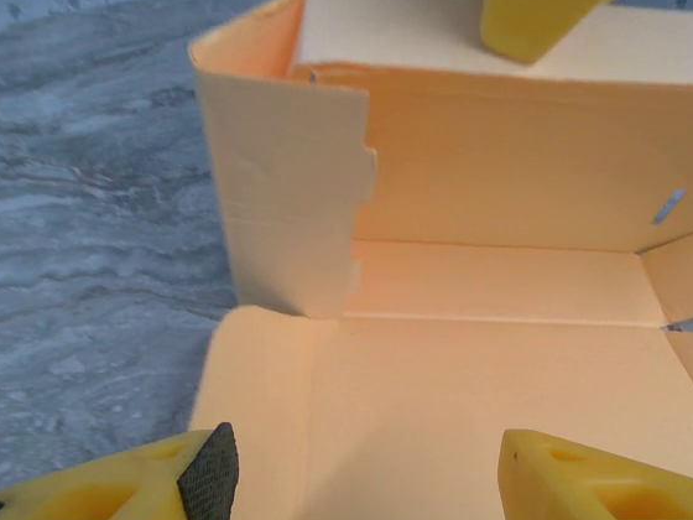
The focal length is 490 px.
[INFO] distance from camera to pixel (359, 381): 163 mm
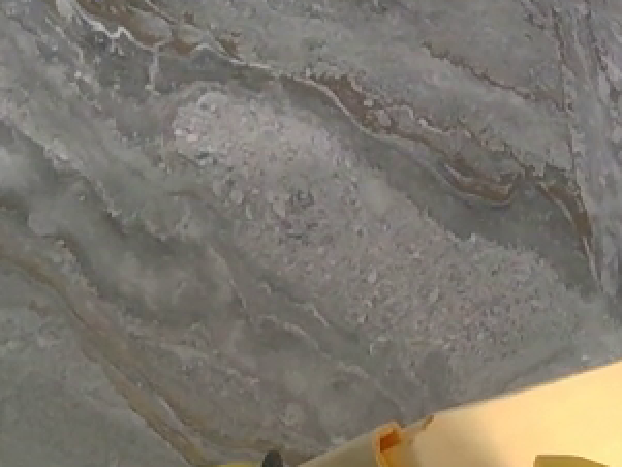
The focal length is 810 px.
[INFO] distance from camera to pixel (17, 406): 169 mm
